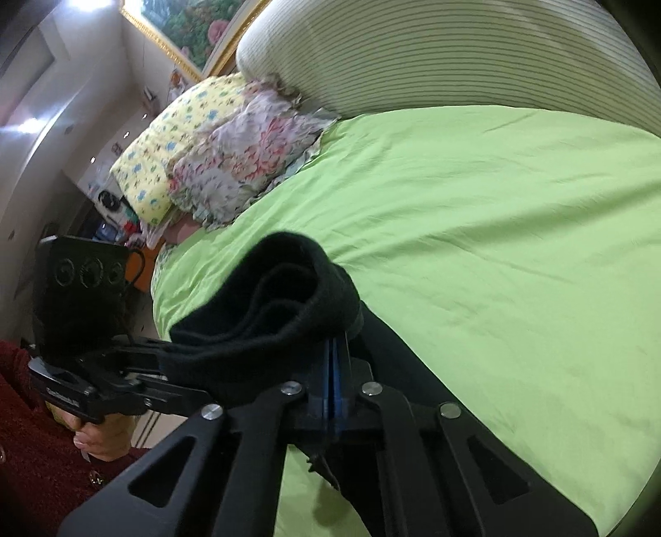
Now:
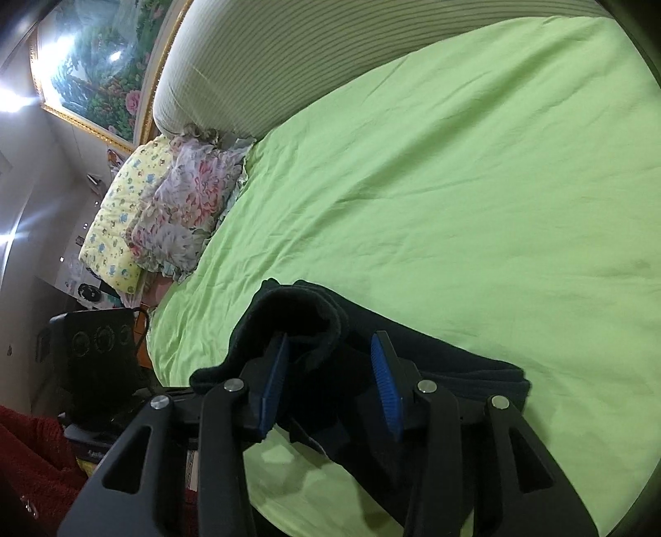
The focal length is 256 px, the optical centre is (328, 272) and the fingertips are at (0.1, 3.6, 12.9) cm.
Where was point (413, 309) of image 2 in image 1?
[470, 385]
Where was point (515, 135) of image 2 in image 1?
[616, 254]
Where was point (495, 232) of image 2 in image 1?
[566, 344]
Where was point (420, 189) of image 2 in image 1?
[515, 265]
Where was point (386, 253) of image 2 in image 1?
[461, 316]
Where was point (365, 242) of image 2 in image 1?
[444, 293]
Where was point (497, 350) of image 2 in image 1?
[523, 449]
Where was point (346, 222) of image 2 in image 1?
[429, 261]
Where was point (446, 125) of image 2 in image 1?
[561, 212]
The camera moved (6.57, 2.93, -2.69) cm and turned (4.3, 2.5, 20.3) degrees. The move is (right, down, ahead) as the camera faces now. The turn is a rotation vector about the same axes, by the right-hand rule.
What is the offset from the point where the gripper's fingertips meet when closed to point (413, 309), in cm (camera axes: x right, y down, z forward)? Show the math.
In image 1: (470, 385)
Lens distortion: too large to triangulate
Depth by eye ~ 19.4 cm
Right of the camera ~ 6.8 cm
Down from the camera ~ 2.9 cm
Offset = (right, down, depth) - fingertips = (6.8, 2.9, 19.4) - (0.1, 3.6, 12.9) = (6.7, -0.7, 6.5) cm
Would closing now pinch that exact spot? no
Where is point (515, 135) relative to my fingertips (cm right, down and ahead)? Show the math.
In image 1: (616, 254)
Lens distortion: too large to triangulate
Depth by eye ~ 15.4 cm
Right of the camera ~ 16.5 cm
Down from the camera ~ -12.1 cm
Offset = (right, down, depth) - fingertips = (16.5, -12.1, 15.4) - (0.1, 3.6, 12.9) = (16.4, -15.7, 2.5) cm
Would closing now pinch that exact spot? no
